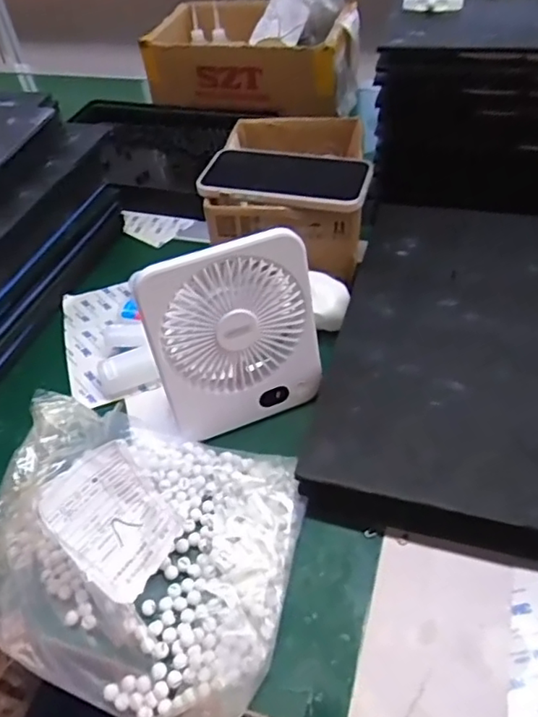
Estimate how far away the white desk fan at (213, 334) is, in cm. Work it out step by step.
Edge pixels: (211, 247), (266, 417)
Physical size parallel to the image plane ≈ 14.1 cm
Size in pixels = √((266 − 211)² + (417 − 247)²) = 179 px
Focal length ≈ 570 px
Distance from the camera = focal length × physical size / size in pixels = 570 × 14.1 / 179 = 44.9 cm
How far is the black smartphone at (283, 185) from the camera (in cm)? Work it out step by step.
Edge pixels: (201, 172), (368, 189)
Physical size parallel to the image plane ≈ 16.7 cm
Size in pixels = √((368 − 201)² + (189 − 172)²) = 168 px
Distance from the camera = focal length × physical size / size in pixels = 570 × 16.7 / 168 = 56.7 cm
